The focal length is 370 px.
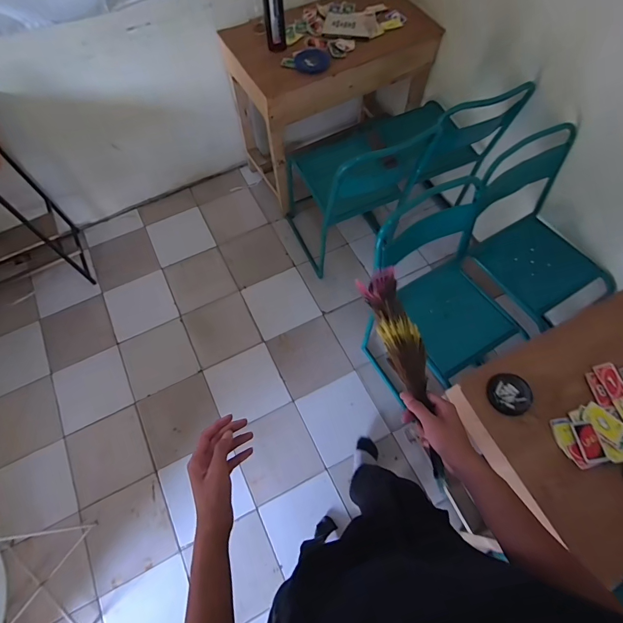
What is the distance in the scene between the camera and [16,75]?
1297 millimetres

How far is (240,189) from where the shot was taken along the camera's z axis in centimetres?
202.1

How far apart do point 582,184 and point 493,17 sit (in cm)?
64.9

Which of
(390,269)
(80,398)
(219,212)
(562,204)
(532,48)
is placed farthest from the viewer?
(219,212)

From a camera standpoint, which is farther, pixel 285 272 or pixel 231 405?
pixel 285 272

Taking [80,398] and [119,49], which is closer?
[119,49]

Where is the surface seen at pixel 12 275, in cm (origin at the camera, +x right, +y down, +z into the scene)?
(-140.2, -16.7, 174.5)

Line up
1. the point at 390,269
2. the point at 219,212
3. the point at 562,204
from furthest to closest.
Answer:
the point at 219,212, the point at 562,204, the point at 390,269

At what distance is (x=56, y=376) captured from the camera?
5.203 ft

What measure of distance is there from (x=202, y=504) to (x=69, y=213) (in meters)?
1.831

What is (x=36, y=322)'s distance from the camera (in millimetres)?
1690

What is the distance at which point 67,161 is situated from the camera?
163.3cm

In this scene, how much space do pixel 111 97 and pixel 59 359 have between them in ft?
3.669

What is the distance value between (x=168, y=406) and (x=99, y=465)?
12.62 inches

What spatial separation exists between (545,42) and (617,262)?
0.728 m

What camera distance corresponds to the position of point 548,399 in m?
0.857

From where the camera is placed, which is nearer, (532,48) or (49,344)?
(532,48)

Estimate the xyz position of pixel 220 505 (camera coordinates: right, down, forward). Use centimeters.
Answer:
(-11.9, 25.5, 48.8)

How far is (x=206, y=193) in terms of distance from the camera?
2002mm

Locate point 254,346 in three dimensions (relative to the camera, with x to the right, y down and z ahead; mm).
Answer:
(-252, 155, 1636)

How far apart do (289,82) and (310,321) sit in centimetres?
93.8

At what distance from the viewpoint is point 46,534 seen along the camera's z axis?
1.273 metres

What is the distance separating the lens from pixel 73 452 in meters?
1.449
